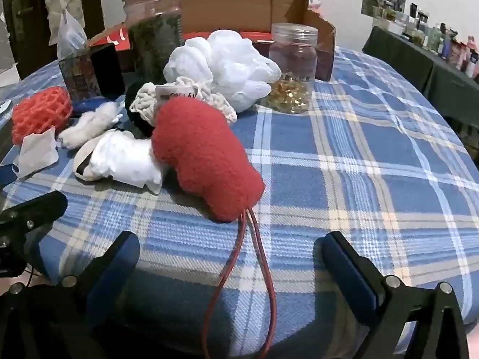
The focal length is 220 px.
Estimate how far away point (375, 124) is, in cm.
17.9
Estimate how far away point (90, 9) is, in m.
1.010
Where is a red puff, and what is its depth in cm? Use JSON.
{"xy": [194, 140], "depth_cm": 10.7}
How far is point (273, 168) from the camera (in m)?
0.144
